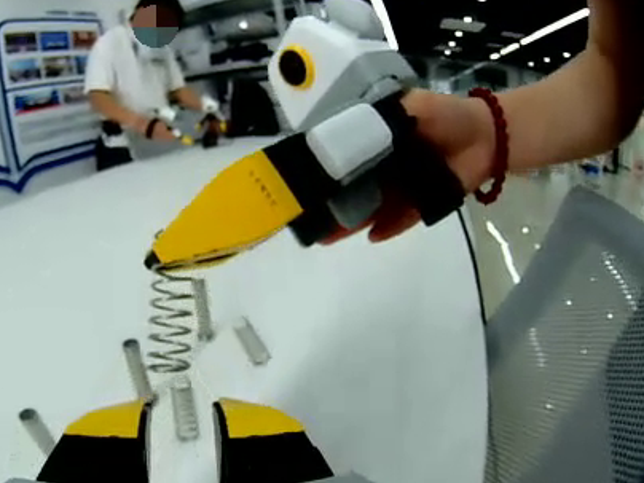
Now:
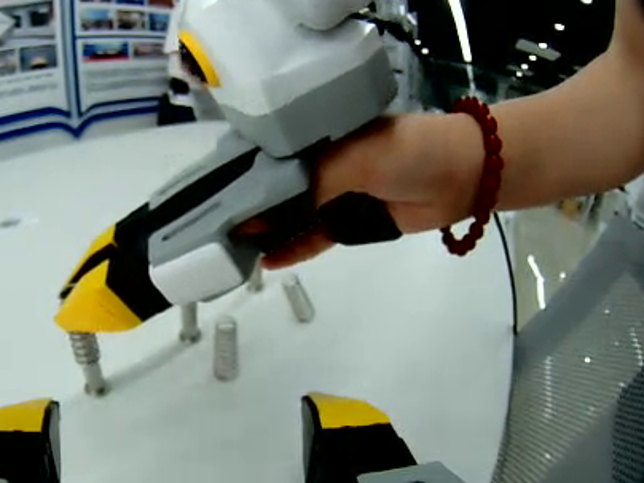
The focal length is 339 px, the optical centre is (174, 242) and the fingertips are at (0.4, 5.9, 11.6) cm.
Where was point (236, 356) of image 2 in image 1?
[195, 414]
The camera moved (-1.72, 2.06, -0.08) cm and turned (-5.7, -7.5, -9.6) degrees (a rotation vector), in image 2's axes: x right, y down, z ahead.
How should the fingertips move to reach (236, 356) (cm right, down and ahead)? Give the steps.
Same point in image 1: (195, 414)
Lens distortion: too large to triangulate
Depth ≈ 22.2 cm
Right of the camera ≈ 4.3 cm
Down from the camera ≈ 7.9 cm
Offset = (right, down, depth) − fingertips = (4.3, 7.9, 22.2) − (0.4, 5.9, 11.6) = (3.9, 2.0, 10.6) cm
Would closing now pinch that exact spot? no
